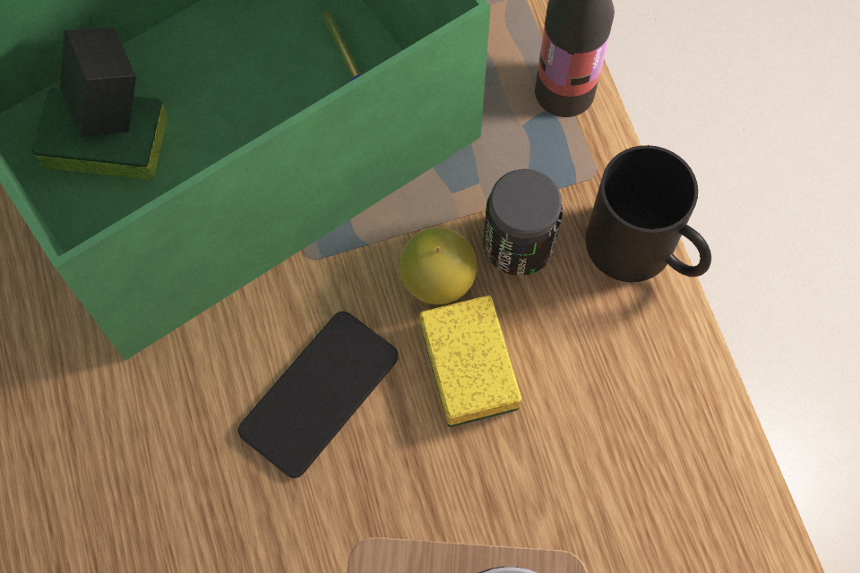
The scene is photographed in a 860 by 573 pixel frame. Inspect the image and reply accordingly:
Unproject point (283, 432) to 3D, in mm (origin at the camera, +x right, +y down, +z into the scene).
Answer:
(-129, 129, 1065)

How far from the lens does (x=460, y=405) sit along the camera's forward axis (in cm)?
105.0

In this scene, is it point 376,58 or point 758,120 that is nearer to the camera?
point 376,58

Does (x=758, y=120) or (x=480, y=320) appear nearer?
(x=480, y=320)

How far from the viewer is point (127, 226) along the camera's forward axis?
90.8cm

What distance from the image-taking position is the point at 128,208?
1151 mm

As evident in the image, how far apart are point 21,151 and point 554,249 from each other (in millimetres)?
525

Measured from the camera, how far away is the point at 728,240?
6.062ft

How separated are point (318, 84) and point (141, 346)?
1.035 feet

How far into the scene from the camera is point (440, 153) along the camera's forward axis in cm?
115.4

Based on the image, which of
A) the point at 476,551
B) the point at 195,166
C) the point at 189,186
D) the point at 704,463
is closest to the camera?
the point at 476,551

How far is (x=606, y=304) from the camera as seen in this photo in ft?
3.668

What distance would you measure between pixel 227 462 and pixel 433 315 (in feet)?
0.732

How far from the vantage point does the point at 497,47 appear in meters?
1.220

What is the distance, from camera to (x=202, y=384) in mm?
1090

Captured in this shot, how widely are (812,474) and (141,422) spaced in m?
1.035

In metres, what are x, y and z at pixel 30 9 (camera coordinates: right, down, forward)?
(-0.364, -0.253, 1.098)

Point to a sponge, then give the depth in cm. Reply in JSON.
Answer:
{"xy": [101, 149], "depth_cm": 113.7}
